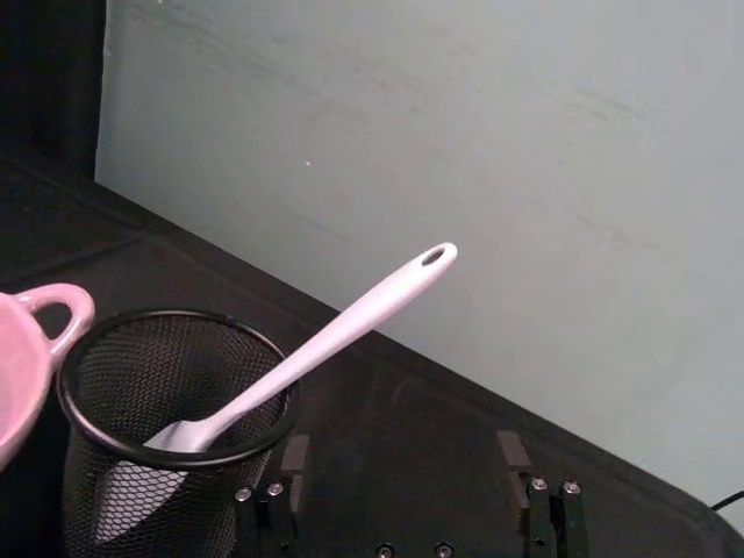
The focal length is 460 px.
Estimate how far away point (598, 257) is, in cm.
66.3
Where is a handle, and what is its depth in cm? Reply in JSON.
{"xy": [414, 278], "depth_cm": 18.8}
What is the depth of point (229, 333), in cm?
21.9
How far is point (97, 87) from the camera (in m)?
0.79
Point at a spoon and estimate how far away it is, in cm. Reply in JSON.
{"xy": [187, 436], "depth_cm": 20.1}
